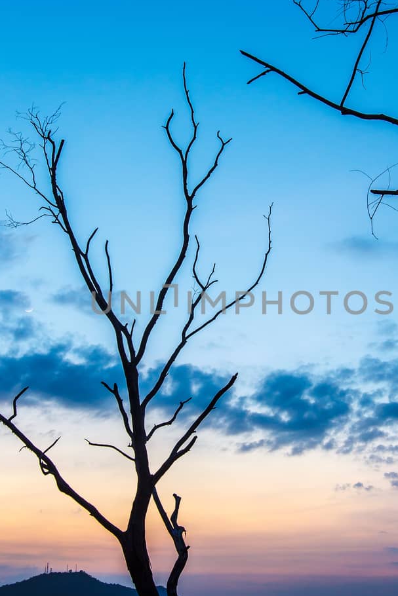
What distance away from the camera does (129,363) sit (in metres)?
16.4

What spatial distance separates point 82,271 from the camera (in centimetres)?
1717

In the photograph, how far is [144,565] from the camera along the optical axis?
601 inches

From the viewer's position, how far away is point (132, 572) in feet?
50.3
